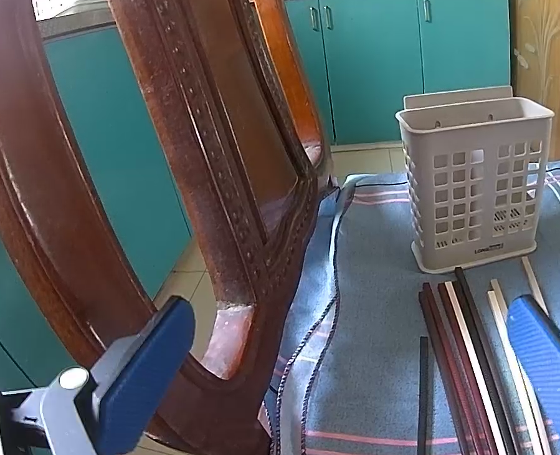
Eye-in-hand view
| the chopsticks seen at 481,406 distance to camera | 23 centimetres |
| the point at 247,161 distance from viewpoint | 29 centimetres |
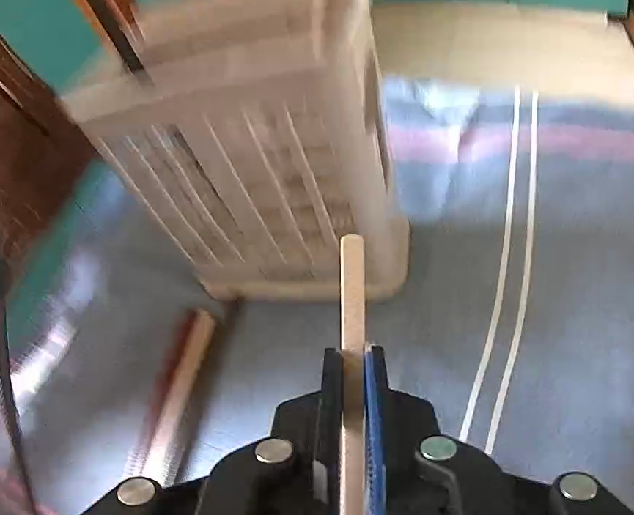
| the basket seen at 274,182 distance to camera | 21 centimetres |
| the point at 449,101 distance from viewpoint | 33 centimetres |
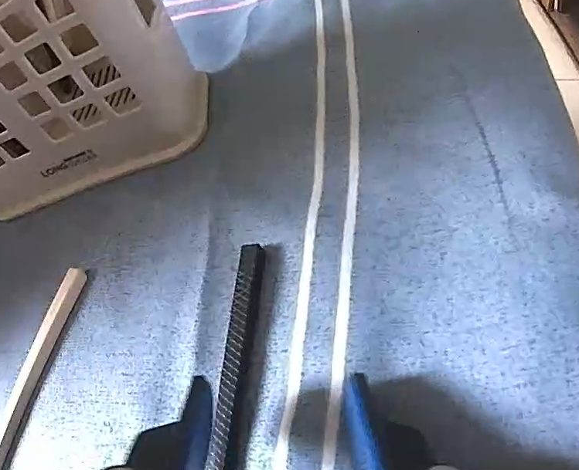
| the blue cloth seen at 444,232 distance to camera | 15 centimetres |
| the black chopstick seen at 230,385 distance from viewpoint | 14 centimetres |
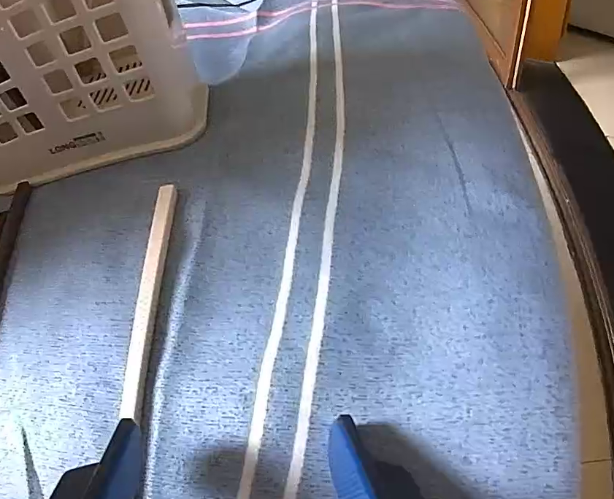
| the point at 98,265 distance to camera | 18 centimetres |
| the cream chopstick seen at 147,307 distance from viewpoint | 16 centimetres |
